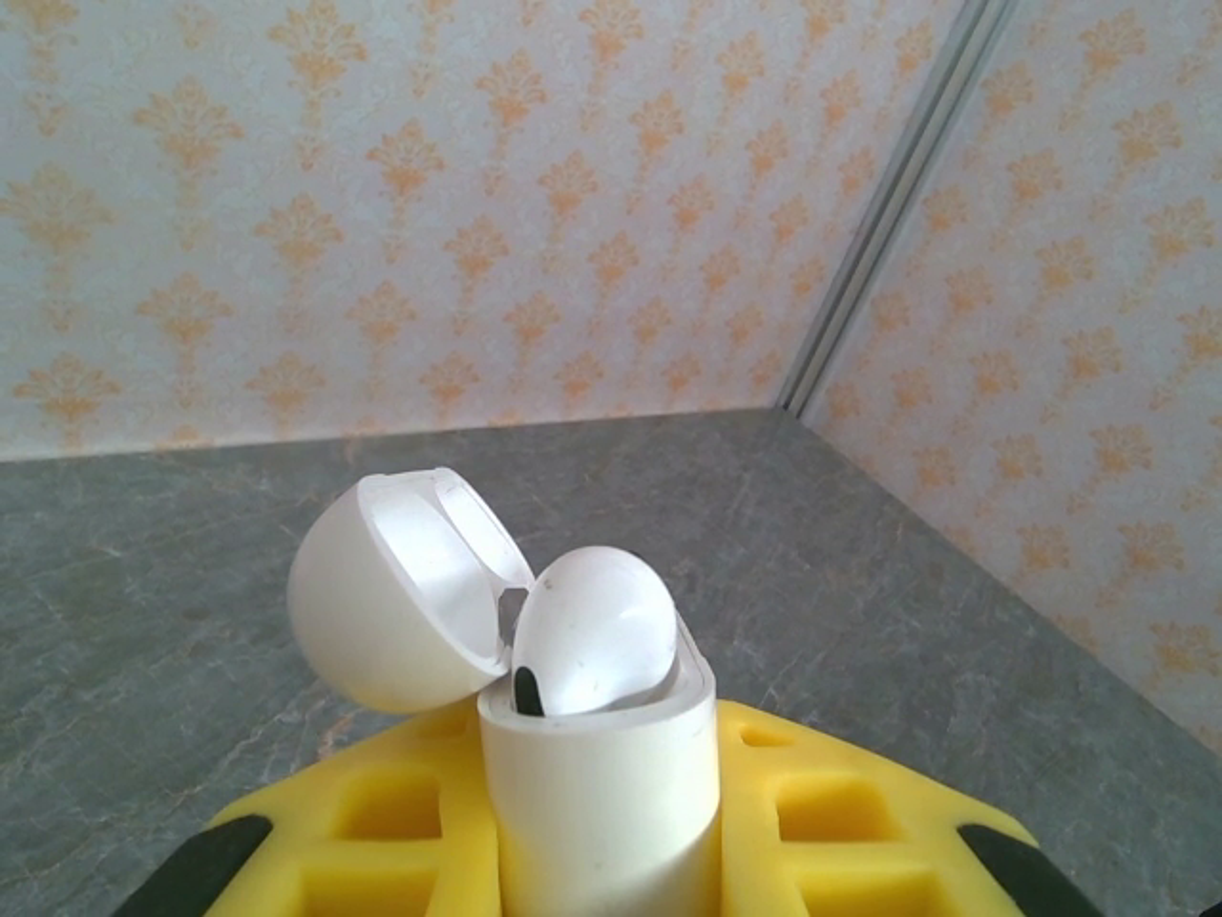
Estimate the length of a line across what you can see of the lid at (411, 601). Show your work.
True span: about 1.9 cm
Opposite edges: (338, 501), (476, 691)
Apparent span = sqrt((476 - 338)^2 + (691 - 501)^2) = 235 px
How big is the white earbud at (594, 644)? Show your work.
True span: about 1.4 cm
Opposite edges: (594, 547), (594, 709)
Apparent span = 709 - 547 = 162 px
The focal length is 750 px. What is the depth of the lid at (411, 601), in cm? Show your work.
Distance = focal length * true span / apparent span = 750 * 1.9 / 235 = 6.1 cm
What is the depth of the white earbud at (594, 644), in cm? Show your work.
Distance = focal length * true span / apparent span = 750 * 1.4 / 162 = 6.5 cm
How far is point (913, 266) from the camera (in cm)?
85.1
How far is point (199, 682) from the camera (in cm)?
40.0
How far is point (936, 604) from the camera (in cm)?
68.0
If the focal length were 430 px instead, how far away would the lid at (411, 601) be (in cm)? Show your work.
Distance = focal length * true span / apparent span = 430 * 1.9 / 235 = 3.5 cm
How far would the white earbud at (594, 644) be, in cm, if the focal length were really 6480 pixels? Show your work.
Distance = focal length * true span / apparent span = 6480 * 1.4 / 162 = 56.0 cm
